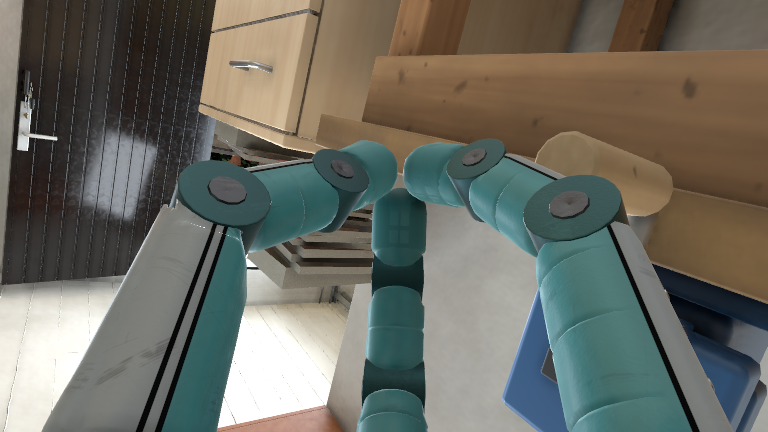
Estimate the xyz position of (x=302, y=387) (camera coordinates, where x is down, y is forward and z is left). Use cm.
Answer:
(99.0, 240.8, 47.0)

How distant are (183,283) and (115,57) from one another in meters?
2.619

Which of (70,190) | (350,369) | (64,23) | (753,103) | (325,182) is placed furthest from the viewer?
(70,190)

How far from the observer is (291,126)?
0.612 metres

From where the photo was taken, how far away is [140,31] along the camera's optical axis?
2.195m

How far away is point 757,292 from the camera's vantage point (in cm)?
18.3

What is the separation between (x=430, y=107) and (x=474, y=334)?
781 millimetres

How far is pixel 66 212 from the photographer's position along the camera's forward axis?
2196mm

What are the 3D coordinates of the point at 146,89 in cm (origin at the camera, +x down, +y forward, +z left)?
(-69.6, 229.7, 130.7)

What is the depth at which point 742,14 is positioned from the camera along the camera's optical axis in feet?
2.227

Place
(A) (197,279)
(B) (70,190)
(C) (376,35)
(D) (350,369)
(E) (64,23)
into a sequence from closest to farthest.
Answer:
(A) (197,279)
(C) (376,35)
(D) (350,369)
(E) (64,23)
(B) (70,190)

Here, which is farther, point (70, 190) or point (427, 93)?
point (70, 190)

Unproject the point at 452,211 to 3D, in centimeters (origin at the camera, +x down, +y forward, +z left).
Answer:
(-1.2, 115.0, -18.9)

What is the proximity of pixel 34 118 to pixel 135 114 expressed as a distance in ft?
1.444

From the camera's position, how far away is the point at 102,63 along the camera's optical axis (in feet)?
6.946

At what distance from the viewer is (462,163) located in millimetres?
113

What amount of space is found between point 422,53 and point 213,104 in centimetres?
62.8

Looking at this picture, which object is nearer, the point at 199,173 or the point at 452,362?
the point at 199,173

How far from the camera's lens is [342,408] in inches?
58.74

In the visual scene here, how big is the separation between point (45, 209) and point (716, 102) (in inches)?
105.88

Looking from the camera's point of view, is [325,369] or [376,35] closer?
[376,35]

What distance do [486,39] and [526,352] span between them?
660 mm

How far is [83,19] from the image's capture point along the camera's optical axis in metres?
2.016
